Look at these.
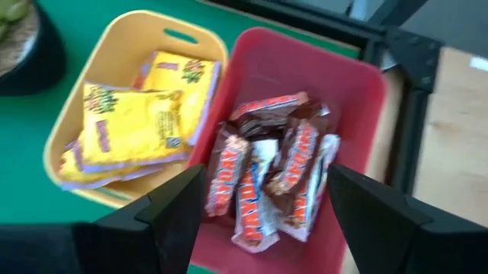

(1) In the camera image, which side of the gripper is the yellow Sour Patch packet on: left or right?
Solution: left
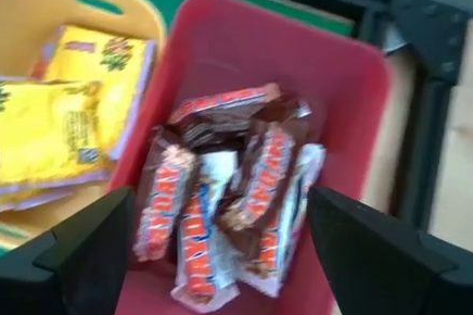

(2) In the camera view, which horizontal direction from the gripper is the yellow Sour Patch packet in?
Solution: left
